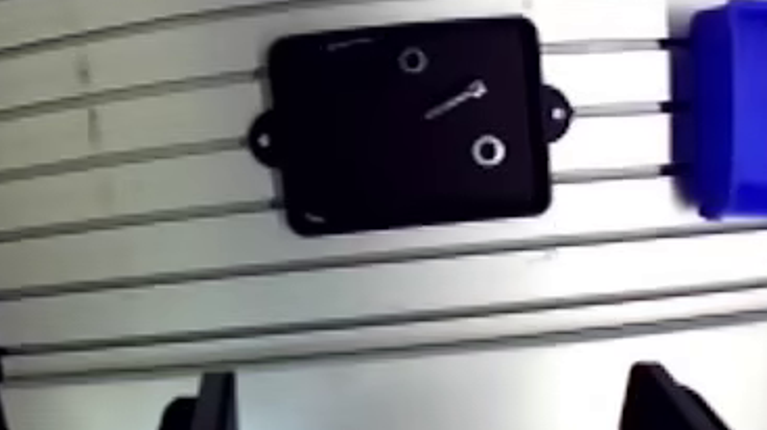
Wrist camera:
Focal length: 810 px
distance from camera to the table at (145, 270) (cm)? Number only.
63.9

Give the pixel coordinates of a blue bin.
(709, 113)

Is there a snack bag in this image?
no

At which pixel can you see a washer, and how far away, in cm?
(487, 155), 58.2 cm

